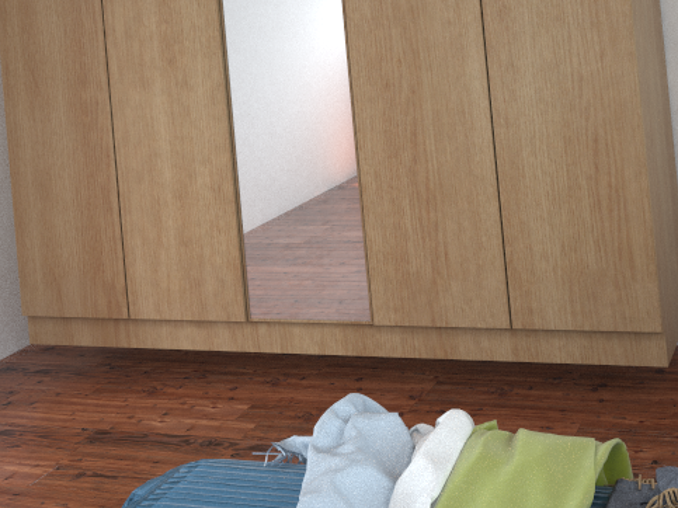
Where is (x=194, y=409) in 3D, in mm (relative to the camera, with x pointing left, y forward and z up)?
(453, 4090, -467)

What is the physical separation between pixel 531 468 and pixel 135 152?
7.08ft

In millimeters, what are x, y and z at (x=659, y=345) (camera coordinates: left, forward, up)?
(-915, 3670, -251)

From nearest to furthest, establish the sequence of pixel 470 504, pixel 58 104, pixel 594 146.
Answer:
1. pixel 470 504
2. pixel 594 146
3. pixel 58 104

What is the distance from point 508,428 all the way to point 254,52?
1.36 m

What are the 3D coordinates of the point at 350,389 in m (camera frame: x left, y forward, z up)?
(-0.04, 4.12, -0.41)

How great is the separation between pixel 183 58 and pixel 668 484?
2.29 m

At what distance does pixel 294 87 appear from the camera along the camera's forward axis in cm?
389

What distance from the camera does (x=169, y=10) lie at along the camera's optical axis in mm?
3979

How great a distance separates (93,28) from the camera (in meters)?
4.10

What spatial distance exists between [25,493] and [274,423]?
0.74 metres

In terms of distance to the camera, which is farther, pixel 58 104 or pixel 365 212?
pixel 58 104

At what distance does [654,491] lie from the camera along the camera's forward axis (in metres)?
2.36

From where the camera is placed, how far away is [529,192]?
12.0 ft

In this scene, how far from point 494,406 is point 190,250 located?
1.09 m

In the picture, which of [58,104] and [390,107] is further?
[58,104]

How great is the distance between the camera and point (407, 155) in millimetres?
3784

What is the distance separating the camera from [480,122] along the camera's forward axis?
3.67 metres

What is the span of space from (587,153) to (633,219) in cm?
22

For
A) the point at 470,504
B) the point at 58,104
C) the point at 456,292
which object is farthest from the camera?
the point at 58,104

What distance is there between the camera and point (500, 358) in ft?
12.7

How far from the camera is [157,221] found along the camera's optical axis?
4.18 m
